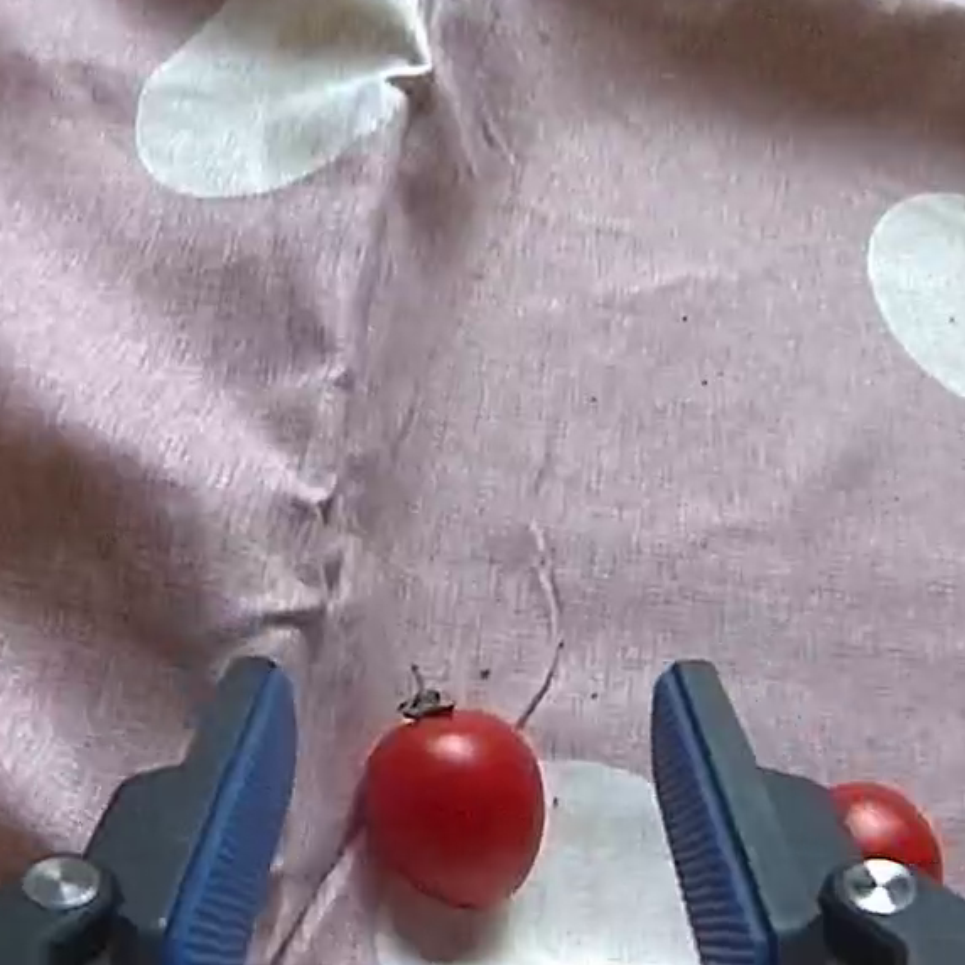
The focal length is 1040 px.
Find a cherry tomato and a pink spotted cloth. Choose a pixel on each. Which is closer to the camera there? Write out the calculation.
Cherry tomato: at (452, 783), depth ≈ 14.1 cm
Pink spotted cloth: at (508, 14), depth ≈ 24.3 cm
Compare the depths: 14.1 < 24.3
Answer: cherry tomato
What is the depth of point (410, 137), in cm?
20.0
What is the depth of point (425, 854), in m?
0.140
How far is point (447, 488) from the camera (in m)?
0.192
